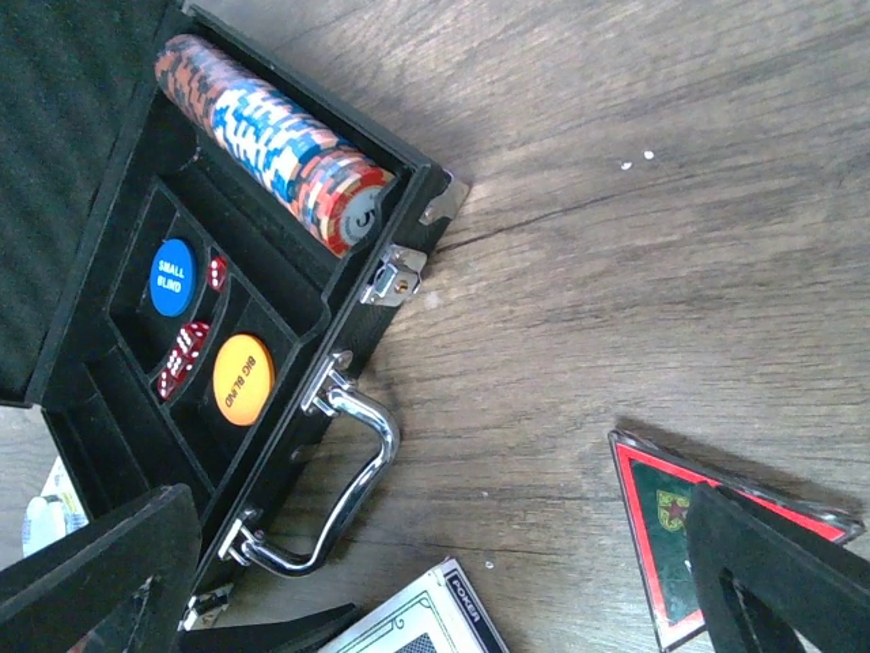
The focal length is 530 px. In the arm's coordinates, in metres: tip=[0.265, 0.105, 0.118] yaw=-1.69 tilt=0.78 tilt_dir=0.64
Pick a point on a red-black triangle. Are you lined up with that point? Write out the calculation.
Red-black triangle: at (666, 524)
Going straight down, the gripper lands at: (607, 454)
Gap right in the picture ≈ 0.018 m
Gap up in the picture ≈ -0.020 m
Picture right, in the arm's axes = (cos(yaw), sin(yaw)) = (cos(-1.69), sin(-1.69)) = (-0.119, -0.993)
Picture up, in the arm's axes = (-sin(yaw), cos(yaw)) = (0.993, -0.119)
Move = gap right · picture right + gap up · picture up = 0.018 · (-0.119, -0.993) + (-0.020) · (0.993, -0.119) = (-0.022, -0.015) m
New position = tip + move = (0.265, 0.105) + (-0.022, -0.015) = (0.243, 0.090) m
Length of the move = √((-0.022)² + (-0.015)²) = 0.027 m
Lined up (within 0.02 m)? 0.027 ≥ 0.02, so no
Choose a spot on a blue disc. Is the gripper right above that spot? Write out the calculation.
Blue disc: at (170, 276)
Going straight down, the gripper lands at: (607, 454)
Gap right in the picture ≈ -0.264 m
Gap up in the picture ≈ 0.086 m
Picture right, in the arm's axes = (cos(yaw), sin(yaw)) = (cos(-1.69), sin(-1.69)) = (-0.119, -0.993)
Picture up, in the arm's axes = (-sin(yaw), cos(yaw)) = (0.993, -0.119)
Move = gap right · picture right + gap up · picture up = -0.264 · (-0.119, -0.993) + 0.086 · (0.993, -0.119) = (0.117, 0.252) m
New position = tip + move = (0.265, 0.105) + (0.117, 0.252) = (0.382, 0.357) m
Length of the move = √(0.117² + 0.252²) = 0.278 m
Lined up (within 0.02 m)? 0.278 ≥ 0.02, so no
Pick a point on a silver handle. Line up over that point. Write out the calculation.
Silver handle: at (360, 486)
Going straight down, the gripper lands at: (607, 454)
Gap right in the picture ≈ -0.108 m
Gap up in the picture ≈ -0.022 m
Picture right, in the arm's axes = (cos(yaw), sin(yaw)) = (cos(-1.69), sin(-1.69)) = (-0.119, -0.993)
Picture up, in the arm's axes = (-sin(yaw), cos(yaw)) = (0.993, -0.119)
Move = gap right · picture right + gap up · picture up = -0.108 · (-0.119, -0.993) + (-0.022) · (0.993, -0.119) = (-0.009, 0.110) m
New position = tip + move = (0.265, 0.105) + (-0.009, 0.110) = (0.256, 0.215) m
Length of the move = √((-0.009)² + 0.110²) = 0.110 m
Lined up before moving (within 0.02 m)? 0.110 ≥ 0.02, so no
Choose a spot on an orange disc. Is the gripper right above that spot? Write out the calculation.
Orange disc: at (238, 380)
Going straight down, the gripper lands at: (607, 454)
Gap right in the picture ≈ -0.196 m
Gap up in the picture ≈ 0.024 m
Picture right, in the arm's axes = (cos(yaw), sin(yaw)) = (cos(-1.69), sin(-1.69)) = (-0.119, -0.993)
Picture up, in the arm's axes = (-sin(yaw), cos(yaw)) = (0.993, -0.119)
Move = gap right · picture right + gap up · picture up = -0.196 · (-0.119, -0.993) + 0.024 · (0.993, -0.119) = (0.047, 0.192) m
New position = tip + move = (0.265, 0.105) + (0.047, 0.192) = (0.312, 0.297) m
Length of the move = √(0.047² + 0.192²) = 0.198 m
Lined up (within 0.02 m)? 0.198 ≥ 0.02, so no
